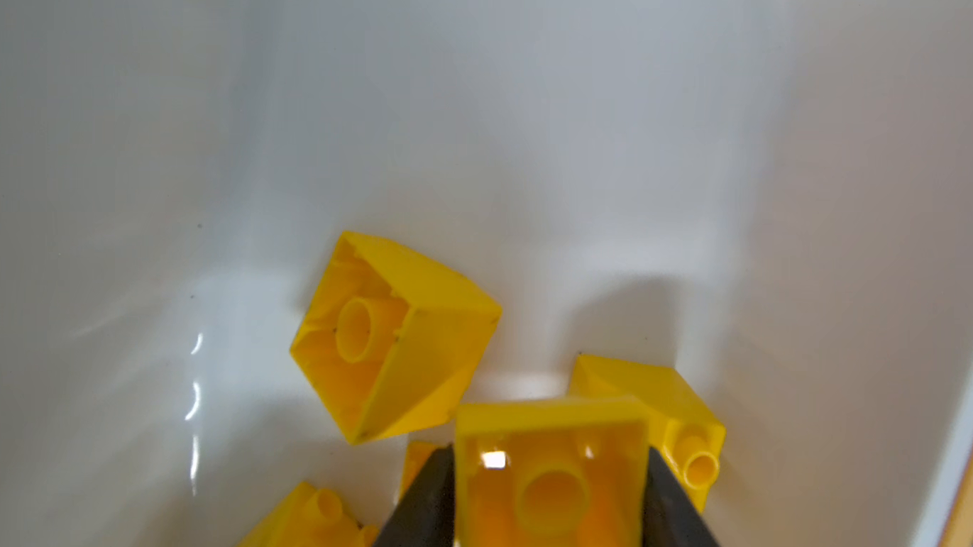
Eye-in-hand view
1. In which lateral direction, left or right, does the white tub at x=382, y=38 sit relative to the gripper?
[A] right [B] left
B
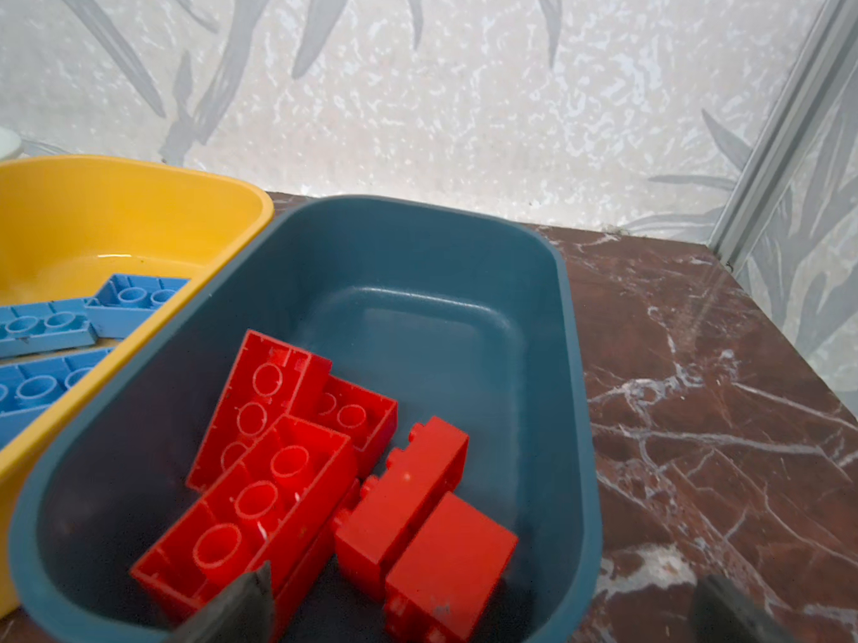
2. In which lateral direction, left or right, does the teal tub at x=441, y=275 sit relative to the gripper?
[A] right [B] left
B
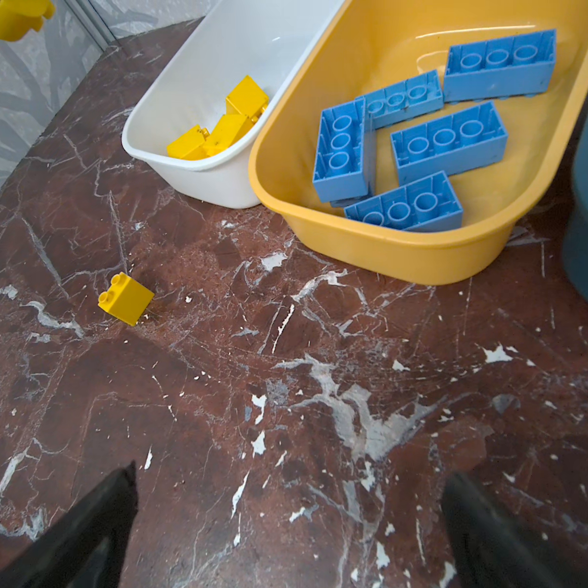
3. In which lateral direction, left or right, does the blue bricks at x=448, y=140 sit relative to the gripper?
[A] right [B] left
A
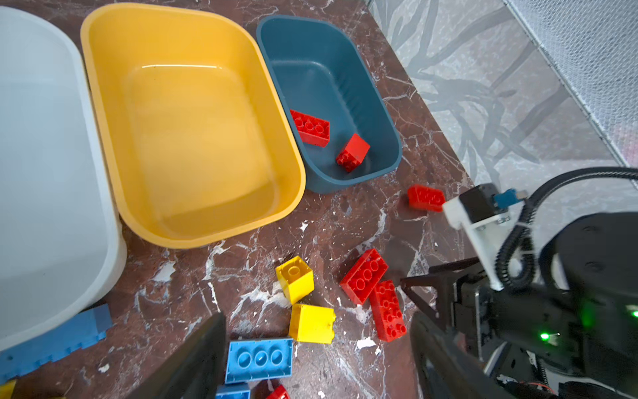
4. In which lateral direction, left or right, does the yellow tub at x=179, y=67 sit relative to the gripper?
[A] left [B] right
A
